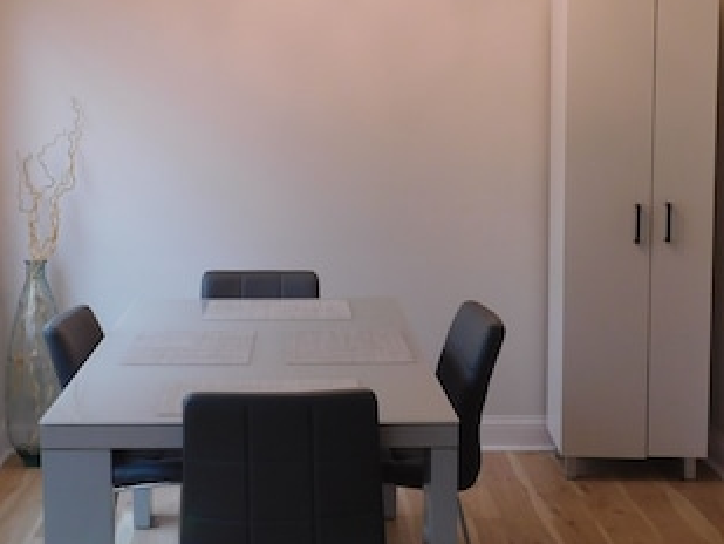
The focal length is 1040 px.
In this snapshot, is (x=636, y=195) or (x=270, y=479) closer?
(x=270, y=479)

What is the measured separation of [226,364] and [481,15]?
220cm

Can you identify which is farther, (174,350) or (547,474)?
(547,474)

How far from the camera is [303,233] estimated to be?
14.4 feet

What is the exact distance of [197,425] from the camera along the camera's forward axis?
2154mm

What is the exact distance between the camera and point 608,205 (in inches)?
162

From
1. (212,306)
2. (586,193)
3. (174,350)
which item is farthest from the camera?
(586,193)

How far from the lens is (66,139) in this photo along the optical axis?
4251 millimetres

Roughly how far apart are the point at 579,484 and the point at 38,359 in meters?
2.19

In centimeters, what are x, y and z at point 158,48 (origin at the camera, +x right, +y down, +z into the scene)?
(-84, -93, 422)

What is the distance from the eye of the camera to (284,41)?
4253mm

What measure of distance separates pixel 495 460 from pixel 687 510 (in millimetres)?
784

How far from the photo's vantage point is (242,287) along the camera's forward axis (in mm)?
3716

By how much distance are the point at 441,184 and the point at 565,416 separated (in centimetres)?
104

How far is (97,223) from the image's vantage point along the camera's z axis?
14.1 ft

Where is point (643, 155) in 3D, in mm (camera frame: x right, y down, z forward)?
(1052, -443, 4081)

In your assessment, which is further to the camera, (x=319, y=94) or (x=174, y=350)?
(x=319, y=94)

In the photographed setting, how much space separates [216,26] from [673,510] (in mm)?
2539

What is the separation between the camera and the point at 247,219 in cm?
436

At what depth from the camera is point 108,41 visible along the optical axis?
4205 mm

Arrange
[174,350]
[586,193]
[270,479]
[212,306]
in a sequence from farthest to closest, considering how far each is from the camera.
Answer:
[586,193], [212,306], [174,350], [270,479]

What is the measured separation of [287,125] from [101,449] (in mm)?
2304

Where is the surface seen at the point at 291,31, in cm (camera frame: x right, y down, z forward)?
(-29, -99, 425)
